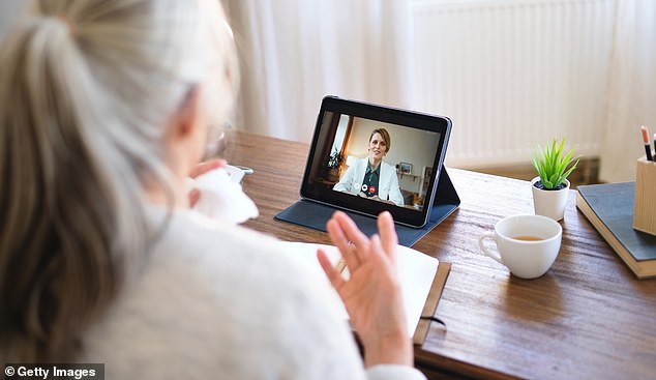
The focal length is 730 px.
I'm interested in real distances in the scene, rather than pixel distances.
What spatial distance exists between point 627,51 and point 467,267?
6.29 feet

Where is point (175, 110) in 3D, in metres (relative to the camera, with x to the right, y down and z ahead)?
(-0.14, -0.07, 0.68)

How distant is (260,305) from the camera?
70 centimetres

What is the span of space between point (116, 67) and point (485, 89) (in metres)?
2.41

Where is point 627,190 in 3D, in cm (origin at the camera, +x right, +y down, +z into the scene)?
(56, 0, 136)

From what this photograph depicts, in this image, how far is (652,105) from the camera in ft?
9.19

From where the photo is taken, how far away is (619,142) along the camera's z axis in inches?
114

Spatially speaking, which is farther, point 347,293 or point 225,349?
point 347,293

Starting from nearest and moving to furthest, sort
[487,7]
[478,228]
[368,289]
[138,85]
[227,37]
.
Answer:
[138,85]
[227,37]
[368,289]
[478,228]
[487,7]

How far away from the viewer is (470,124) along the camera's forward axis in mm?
2959

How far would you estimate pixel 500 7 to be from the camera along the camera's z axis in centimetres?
276

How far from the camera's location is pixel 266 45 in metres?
2.77

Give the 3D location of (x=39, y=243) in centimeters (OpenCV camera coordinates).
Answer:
(-26, 5, 67)

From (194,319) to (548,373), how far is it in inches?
19.5

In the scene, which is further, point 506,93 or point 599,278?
point 506,93

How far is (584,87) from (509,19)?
0.42 metres

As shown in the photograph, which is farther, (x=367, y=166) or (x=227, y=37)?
(x=367, y=166)

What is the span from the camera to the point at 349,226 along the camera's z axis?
1.09 m

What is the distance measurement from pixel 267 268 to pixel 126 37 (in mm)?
254

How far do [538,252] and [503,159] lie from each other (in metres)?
1.96

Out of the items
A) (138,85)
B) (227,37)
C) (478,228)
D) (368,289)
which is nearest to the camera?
(138,85)

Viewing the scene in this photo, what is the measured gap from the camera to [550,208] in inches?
51.6

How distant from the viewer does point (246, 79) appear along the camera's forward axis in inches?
112
